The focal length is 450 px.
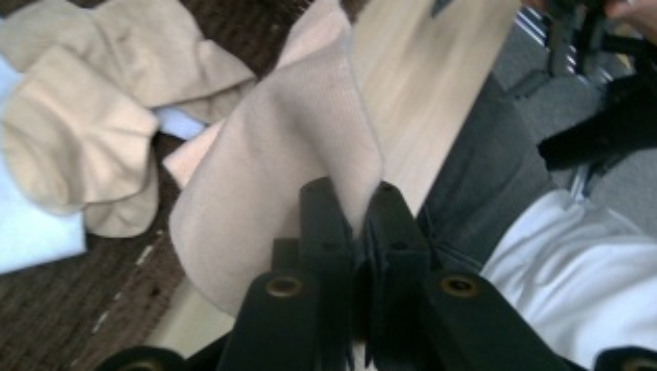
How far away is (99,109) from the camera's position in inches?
11.32

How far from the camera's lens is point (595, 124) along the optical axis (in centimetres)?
61.7

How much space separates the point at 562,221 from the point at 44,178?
0.526 m

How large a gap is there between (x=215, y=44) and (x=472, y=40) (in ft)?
0.866

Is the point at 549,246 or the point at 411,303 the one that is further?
the point at 549,246

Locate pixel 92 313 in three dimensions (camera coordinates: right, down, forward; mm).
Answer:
(-163, 89, 303)

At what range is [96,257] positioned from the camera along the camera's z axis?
307 millimetres

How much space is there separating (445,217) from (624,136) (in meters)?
0.256

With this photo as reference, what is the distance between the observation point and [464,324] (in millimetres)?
65

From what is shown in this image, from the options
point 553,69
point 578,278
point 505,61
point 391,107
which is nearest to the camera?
point 553,69

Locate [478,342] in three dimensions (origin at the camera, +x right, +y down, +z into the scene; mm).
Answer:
(20, 21, 61)

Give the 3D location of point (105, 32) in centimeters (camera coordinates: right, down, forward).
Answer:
(-15.1, -10.4, 29.7)

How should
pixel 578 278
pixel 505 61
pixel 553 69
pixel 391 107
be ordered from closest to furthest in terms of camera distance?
pixel 553 69
pixel 391 107
pixel 578 278
pixel 505 61

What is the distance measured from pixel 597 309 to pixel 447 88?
250mm

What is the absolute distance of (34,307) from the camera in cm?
28.9

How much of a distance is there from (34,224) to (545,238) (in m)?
0.497

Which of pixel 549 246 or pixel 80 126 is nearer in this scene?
pixel 80 126

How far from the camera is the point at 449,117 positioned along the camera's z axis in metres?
0.448

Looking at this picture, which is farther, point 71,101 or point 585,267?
point 585,267

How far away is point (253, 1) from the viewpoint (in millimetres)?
367

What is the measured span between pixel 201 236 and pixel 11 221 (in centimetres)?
21.5

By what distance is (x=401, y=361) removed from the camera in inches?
3.28

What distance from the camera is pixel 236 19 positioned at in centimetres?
36.1
